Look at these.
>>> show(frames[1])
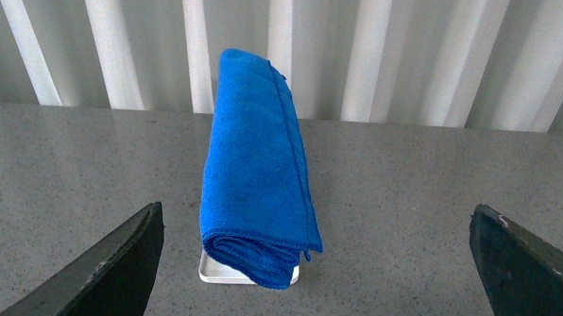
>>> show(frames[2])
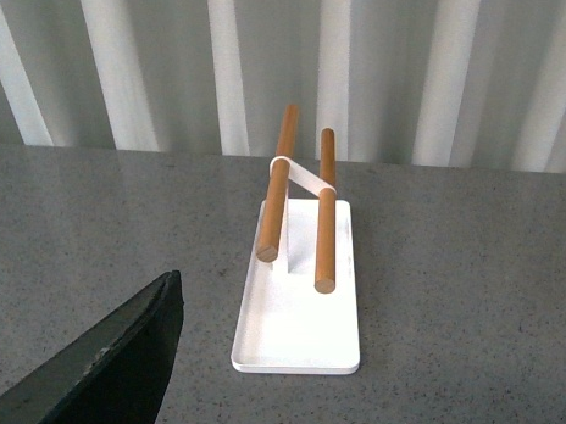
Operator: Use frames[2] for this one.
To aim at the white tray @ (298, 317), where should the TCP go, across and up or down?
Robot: Move 0.040 m to the left and 0.254 m down to align with the white tray @ (298, 317).
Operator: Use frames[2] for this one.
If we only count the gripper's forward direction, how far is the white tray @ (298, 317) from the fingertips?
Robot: 0.250 m or so.
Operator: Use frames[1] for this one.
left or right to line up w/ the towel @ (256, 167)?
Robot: Hmm, left.
